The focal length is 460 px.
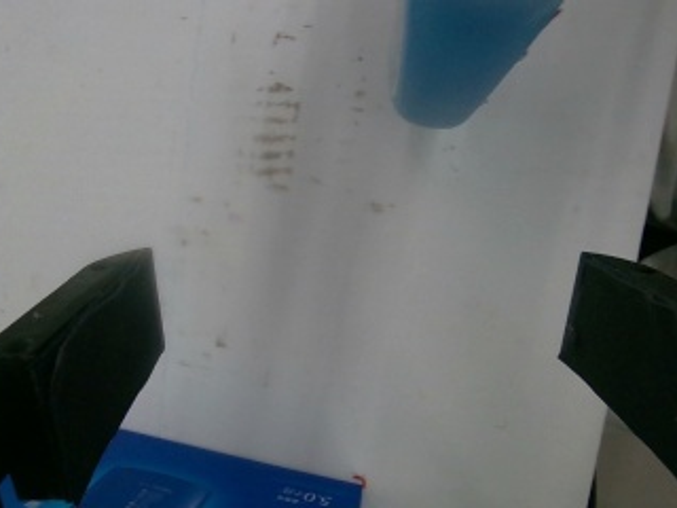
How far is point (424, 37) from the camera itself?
140 mm

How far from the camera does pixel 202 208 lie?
1.046 ft

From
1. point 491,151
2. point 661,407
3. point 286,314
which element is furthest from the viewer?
point 286,314

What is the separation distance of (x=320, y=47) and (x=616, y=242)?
22.6 centimetres

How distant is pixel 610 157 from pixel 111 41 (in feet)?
1.128

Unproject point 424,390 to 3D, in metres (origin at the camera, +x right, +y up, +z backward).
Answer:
(0.057, -0.091, -0.310)

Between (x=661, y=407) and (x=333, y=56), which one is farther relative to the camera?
(x=333, y=56)

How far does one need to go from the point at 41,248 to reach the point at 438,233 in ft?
0.957

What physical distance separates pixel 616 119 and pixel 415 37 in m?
0.207

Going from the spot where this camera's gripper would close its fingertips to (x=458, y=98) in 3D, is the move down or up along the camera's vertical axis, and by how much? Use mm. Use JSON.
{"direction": "up", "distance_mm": 69}

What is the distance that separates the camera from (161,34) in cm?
31.5

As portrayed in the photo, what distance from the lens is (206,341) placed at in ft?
1.063

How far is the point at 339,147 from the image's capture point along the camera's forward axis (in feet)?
1.005

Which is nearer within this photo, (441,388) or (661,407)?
(661,407)

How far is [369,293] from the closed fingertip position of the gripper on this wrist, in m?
0.198

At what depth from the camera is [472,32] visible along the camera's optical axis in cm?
12.9

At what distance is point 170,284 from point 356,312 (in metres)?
0.135

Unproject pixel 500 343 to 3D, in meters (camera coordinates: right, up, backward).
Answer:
(0.105, -0.058, -0.303)

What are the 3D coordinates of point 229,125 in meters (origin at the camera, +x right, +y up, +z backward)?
(-0.075, 0.088, -0.313)

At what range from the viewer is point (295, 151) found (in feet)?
1.015

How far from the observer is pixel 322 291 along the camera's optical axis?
0.313 meters

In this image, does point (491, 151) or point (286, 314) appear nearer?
point (491, 151)

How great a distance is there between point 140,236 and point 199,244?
0.150ft

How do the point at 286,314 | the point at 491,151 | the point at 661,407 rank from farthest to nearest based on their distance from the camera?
the point at 286,314
the point at 491,151
the point at 661,407

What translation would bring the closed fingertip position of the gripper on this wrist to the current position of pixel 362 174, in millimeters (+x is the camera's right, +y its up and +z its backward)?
(12, 60, -192)

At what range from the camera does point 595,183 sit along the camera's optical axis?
0.292 m

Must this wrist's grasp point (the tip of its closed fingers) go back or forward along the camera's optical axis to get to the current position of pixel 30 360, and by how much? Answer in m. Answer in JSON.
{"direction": "back", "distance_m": 0.056}
